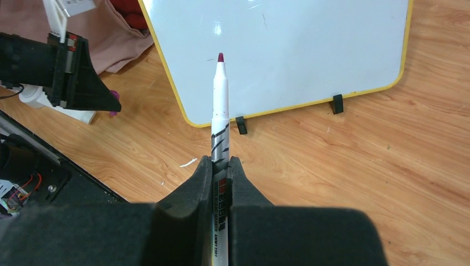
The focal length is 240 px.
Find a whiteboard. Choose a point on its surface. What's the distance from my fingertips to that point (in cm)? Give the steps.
Where the fingertips would meet: pixel (223, 163), depth ~ 14.9 cm
Whiteboard: pixel (310, 50), depth ~ 33.9 cm
Forward = object depth - fingertip depth = 33.9 - 14.9 = 19.0 cm
Right of the fingertips ~ 11.7 cm
Down from the fingertips ~ -13.6 cm
Total distance = sqrt(forward**2 + right**2 + down**2) = sqrt(19.0**2 + 11.7**2 + (-13.6)**2) = 26.1 cm
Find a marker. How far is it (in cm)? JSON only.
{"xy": [220, 120], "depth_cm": 12.4}
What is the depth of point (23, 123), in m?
0.527
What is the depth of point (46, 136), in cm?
50.1
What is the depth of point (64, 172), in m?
0.453
